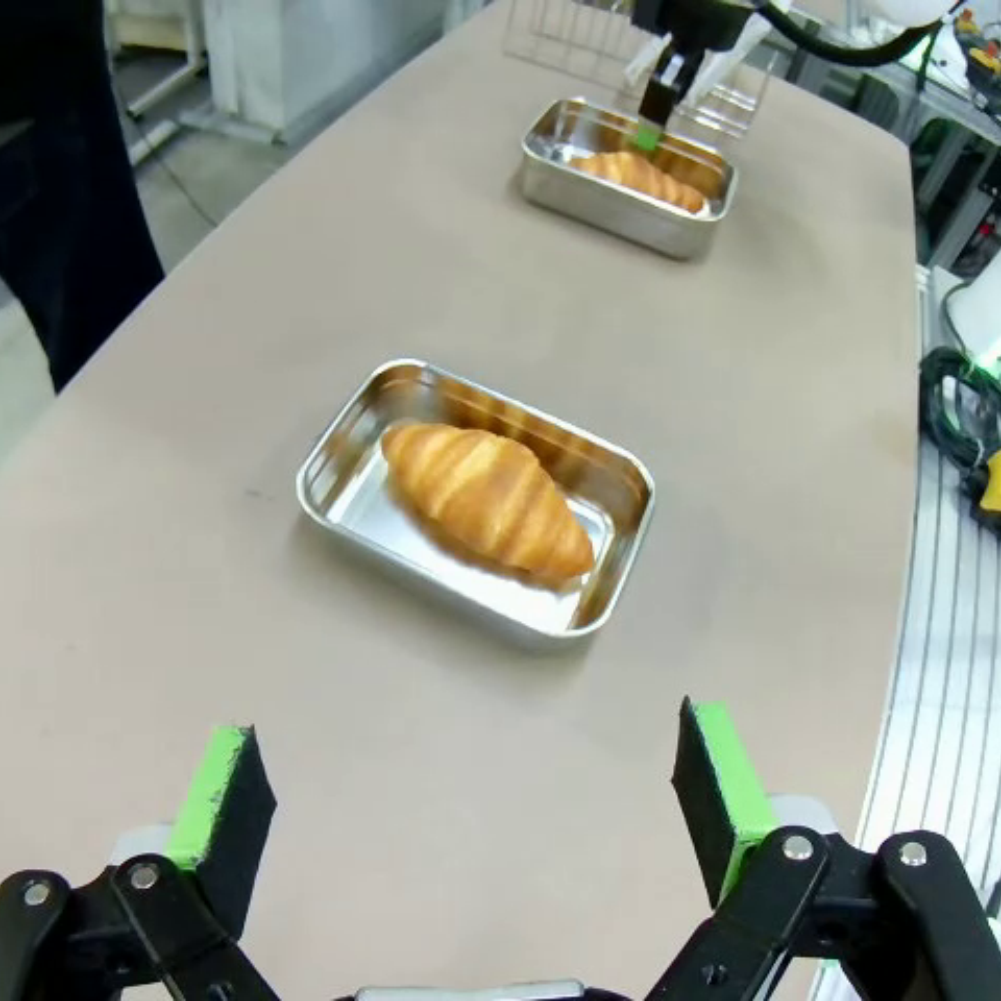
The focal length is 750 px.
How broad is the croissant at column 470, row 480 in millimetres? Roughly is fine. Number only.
71
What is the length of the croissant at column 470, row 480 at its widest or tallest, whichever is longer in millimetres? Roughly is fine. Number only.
137
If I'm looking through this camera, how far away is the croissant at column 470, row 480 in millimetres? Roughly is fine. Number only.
436
